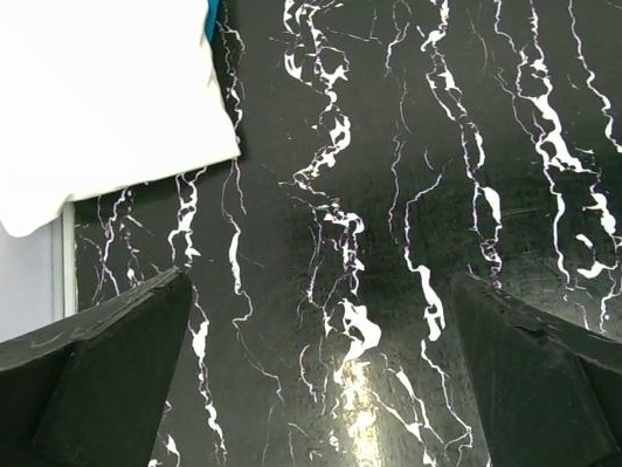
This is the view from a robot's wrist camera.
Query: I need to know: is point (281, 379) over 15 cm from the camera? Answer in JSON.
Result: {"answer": true}
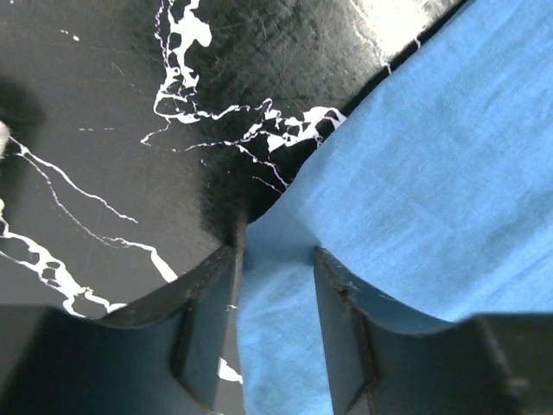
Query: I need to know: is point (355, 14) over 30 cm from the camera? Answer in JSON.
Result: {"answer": false}
